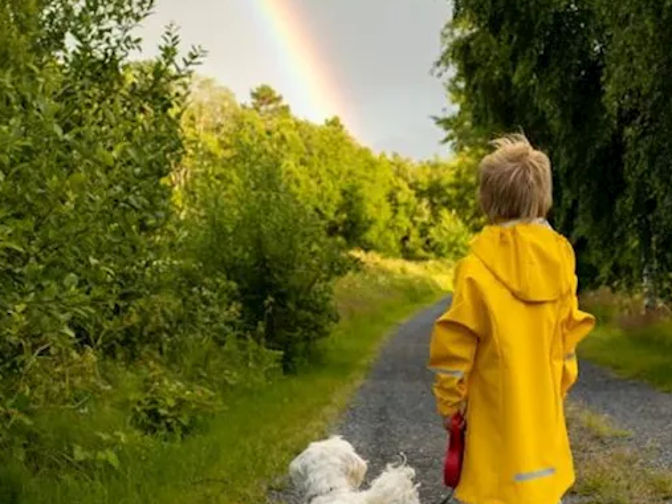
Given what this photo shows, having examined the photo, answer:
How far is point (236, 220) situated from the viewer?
1716cm

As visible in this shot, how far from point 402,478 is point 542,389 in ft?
2.59

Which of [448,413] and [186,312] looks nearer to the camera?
[448,413]

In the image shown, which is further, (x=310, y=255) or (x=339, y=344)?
(x=339, y=344)

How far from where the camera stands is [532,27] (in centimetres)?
1868

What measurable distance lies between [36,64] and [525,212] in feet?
13.6

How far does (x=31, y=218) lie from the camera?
18.0ft

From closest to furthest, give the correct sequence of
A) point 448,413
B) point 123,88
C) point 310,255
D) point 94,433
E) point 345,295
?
point 448,413
point 94,433
point 123,88
point 310,255
point 345,295

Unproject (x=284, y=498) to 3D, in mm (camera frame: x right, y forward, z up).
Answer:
(-387, 7862, -1924)

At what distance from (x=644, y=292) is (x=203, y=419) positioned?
1205cm

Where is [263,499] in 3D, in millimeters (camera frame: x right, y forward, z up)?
(-542, 7728, -1897)

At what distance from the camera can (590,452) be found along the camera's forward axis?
916 centimetres

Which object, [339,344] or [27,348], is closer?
[27,348]

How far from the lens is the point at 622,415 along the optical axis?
39.8 ft

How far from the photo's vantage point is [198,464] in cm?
844

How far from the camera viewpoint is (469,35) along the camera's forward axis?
72.8ft

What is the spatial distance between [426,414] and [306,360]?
5547 mm

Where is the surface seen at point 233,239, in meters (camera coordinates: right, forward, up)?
(-1.70, 17.05, 0.22)

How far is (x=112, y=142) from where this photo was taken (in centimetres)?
789

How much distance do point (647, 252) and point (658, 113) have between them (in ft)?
9.56

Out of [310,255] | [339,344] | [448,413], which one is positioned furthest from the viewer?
[339,344]

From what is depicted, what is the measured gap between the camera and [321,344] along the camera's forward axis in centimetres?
1962

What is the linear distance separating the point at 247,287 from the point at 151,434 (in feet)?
25.4
